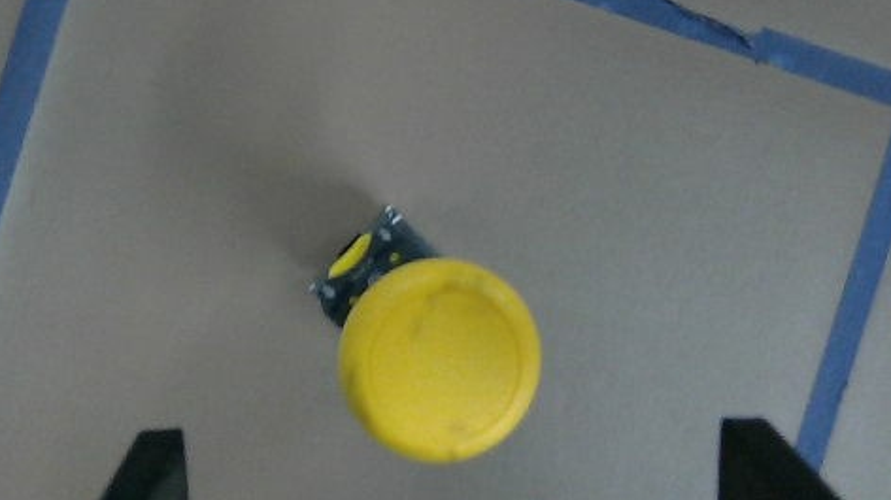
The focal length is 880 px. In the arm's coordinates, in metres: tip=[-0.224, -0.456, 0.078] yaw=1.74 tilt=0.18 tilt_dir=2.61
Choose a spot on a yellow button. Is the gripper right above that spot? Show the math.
Yellow button: at (438, 344)
Spot straight below the gripper: (440, 435)
Offset right in the image ≈ 0.000 m
Offset up in the image ≈ 0.017 m
Image right, in the arm's axes = (cos(yaw), sin(yaw)) = (cos(1.74), sin(1.74)) = (-0.168, 0.986)
Image up, in the arm's axes = (-sin(yaw), cos(yaw)) = (-0.986, -0.168)
Move = offset right × image right + offset up × image up = 0.000 × (-0.168, 0.986) + 0.017 × (-0.986, -0.168) = (-0.017, -0.003) m
Target = tip + move = (-0.224, -0.456) + (-0.017, -0.003) = (-0.241, -0.459) m
Distance to move = √((-0.017)² + (-0.003)²) = 0.017 m
Lined up (within 0.02 m)? 0.017 < 0.02, so yes
